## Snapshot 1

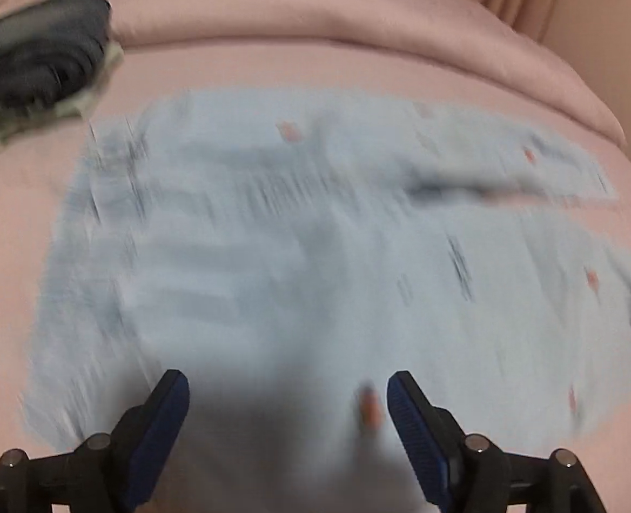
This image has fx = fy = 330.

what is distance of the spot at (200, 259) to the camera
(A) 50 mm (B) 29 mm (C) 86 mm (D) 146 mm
(D) 146 mm

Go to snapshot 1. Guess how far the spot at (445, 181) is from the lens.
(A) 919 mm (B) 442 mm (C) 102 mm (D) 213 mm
(D) 213 mm

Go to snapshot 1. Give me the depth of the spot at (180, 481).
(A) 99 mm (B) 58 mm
(A) 99 mm

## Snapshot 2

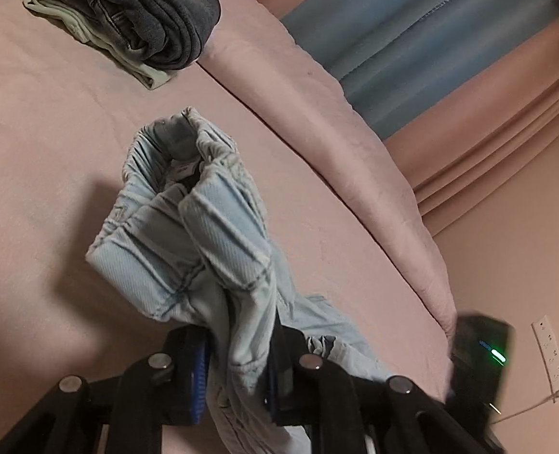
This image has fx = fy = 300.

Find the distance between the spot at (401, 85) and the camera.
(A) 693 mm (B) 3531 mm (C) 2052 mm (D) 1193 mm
(D) 1193 mm

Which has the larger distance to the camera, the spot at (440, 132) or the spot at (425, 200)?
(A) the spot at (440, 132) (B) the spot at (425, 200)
(B) the spot at (425, 200)

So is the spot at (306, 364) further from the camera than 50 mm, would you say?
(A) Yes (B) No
(A) Yes

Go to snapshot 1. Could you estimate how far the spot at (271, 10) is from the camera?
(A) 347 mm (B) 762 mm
(A) 347 mm

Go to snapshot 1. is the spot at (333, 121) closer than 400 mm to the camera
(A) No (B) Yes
(B) Yes

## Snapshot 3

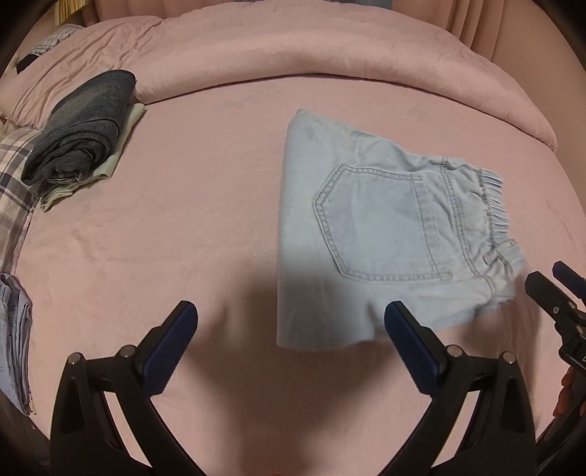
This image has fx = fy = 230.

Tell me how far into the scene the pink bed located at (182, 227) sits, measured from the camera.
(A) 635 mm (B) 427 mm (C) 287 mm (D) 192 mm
(D) 192 mm

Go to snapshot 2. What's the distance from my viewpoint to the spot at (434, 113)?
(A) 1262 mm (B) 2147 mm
(A) 1262 mm

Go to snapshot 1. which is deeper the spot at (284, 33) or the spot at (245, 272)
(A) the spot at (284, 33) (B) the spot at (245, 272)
(A) the spot at (284, 33)

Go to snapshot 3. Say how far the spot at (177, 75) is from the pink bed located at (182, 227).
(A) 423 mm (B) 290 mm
(B) 290 mm

